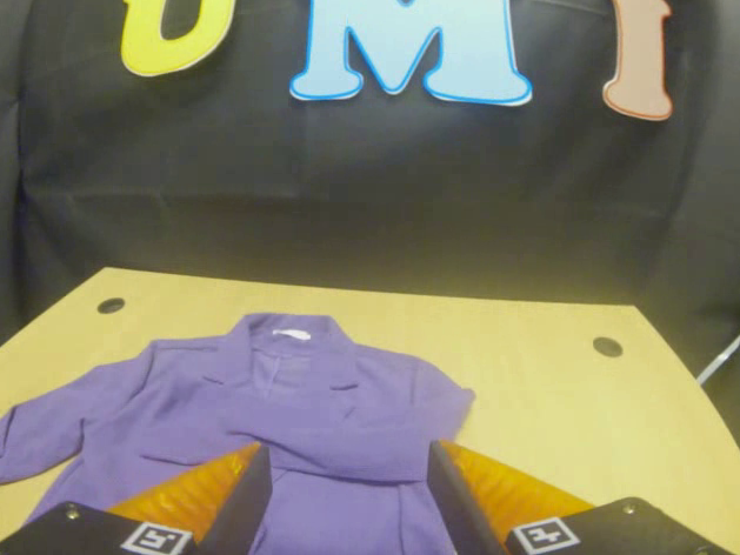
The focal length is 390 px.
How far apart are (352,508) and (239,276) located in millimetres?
541

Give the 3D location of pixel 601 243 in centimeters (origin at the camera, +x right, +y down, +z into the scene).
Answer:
(41.2, -6.7, 58.2)

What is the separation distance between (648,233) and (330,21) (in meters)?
0.68

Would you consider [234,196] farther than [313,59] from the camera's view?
Yes

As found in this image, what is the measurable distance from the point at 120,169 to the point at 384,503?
78.5 cm

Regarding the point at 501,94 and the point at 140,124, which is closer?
the point at 501,94

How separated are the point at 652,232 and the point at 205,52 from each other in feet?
2.88

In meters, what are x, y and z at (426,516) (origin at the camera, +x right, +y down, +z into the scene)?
(0.049, 0.221, 0.250)

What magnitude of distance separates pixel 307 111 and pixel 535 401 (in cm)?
57.3

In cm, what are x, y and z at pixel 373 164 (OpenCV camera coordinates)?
(0.7, -19.7, 55.7)

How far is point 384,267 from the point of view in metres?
0.65

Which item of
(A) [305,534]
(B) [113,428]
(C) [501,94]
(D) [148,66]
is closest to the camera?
(A) [305,534]

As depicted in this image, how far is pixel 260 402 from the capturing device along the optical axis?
39.8 centimetres

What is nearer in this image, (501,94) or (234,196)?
(501,94)

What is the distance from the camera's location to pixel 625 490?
0.28 m

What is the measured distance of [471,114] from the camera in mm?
492

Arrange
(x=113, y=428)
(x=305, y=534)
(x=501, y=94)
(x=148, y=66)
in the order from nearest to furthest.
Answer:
(x=305, y=534) → (x=113, y=428) → (x=501, y=94) → (x=148, y=66)

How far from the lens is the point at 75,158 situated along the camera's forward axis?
618 millimetres

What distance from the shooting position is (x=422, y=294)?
2.200ft

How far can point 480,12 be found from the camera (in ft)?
1.32

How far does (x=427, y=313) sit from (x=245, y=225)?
361 millimetres

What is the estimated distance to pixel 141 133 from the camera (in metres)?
0.59

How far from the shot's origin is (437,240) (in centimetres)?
61.3
